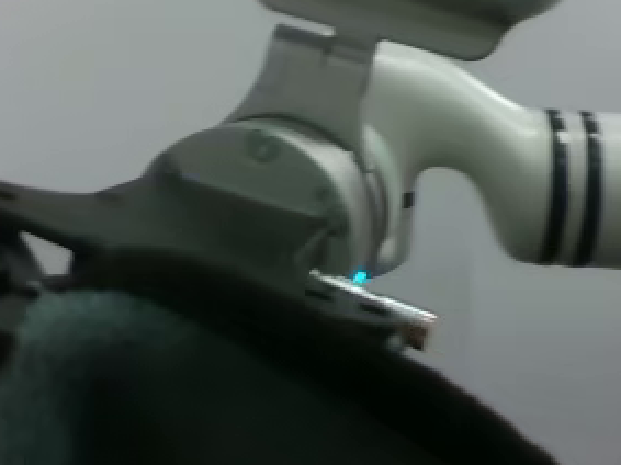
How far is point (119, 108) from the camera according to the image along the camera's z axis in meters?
0.90

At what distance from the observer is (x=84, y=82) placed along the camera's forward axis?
2.946 feet

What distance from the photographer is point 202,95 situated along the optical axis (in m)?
0.90

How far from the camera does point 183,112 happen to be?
90.1 cm

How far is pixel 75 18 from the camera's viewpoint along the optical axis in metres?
0.90

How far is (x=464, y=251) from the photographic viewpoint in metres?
0.91
